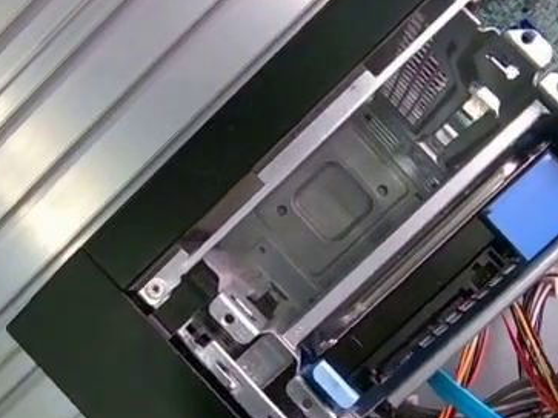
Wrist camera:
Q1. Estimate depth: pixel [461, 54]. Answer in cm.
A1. Roughly 21.8 centimeters from the viewpoint.

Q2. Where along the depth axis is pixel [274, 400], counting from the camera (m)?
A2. Maybe 0.194 meters.

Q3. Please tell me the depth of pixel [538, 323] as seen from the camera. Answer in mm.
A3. The depth is 303 millimeters.

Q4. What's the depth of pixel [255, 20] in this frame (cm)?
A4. 36.1 centimeters.

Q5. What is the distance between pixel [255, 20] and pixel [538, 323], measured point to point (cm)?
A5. Roughly 22.6 centimeters.

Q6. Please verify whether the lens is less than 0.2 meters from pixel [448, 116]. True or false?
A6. False.

